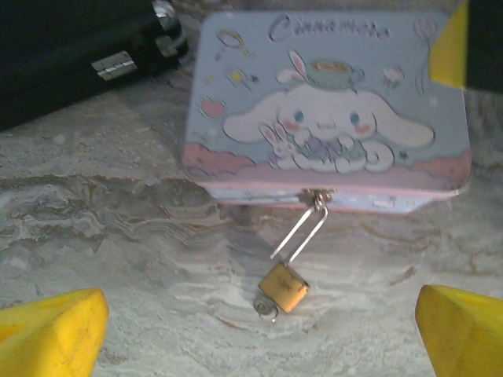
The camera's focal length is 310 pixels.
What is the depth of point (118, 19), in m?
0.242
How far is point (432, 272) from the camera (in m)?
0.233
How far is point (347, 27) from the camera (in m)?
0.210
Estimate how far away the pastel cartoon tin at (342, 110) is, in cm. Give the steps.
Actual size: about 17.3 cm
Endpoints: (189, 108), (464, 113)
Size in the image = sqrt((464 - 189)^2 + (113 - 108)^2) = 275 px
Depth = focal length * actual size / size in the image = 310 * 17.3 / 275 = 19.5 cm
